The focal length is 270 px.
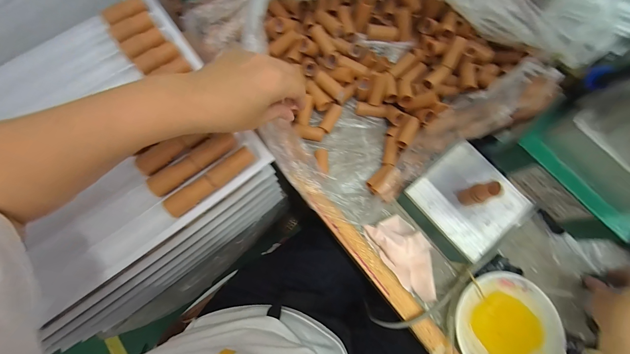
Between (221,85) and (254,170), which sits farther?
(254,170)

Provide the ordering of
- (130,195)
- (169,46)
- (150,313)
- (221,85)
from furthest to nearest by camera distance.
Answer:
1. (150,313)
2. (169,46)
3. (130,195)
4. (221,85)

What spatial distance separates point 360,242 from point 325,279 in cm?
11.6

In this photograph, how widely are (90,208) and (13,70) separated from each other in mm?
220

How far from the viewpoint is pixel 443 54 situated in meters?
0.41

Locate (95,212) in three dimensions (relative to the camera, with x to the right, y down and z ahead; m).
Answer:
(-0.258, 0.042, 0.317)

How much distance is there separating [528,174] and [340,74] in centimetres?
28.4

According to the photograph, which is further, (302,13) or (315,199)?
(302,13)

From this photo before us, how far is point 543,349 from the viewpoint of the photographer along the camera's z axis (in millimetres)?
339

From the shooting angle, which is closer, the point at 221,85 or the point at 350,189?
the point at 221,85

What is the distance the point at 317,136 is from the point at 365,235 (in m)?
0.16

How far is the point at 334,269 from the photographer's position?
1.489 ft

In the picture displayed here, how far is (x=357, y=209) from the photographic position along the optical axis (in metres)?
0.39

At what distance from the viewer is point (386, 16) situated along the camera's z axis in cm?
41.3

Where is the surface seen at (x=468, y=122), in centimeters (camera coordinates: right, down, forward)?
(21.6, -7.6, 37.8)

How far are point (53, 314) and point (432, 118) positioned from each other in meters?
0.52

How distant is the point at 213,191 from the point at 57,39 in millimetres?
301

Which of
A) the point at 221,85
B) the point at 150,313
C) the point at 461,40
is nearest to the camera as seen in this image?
the point at 221,85

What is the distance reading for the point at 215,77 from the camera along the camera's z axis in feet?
0.73

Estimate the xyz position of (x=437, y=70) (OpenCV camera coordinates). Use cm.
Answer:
(18.5, -16.0, 40.6)

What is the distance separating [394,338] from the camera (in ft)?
1.45

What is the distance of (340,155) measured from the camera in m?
0.42

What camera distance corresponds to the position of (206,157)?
0.32 metres
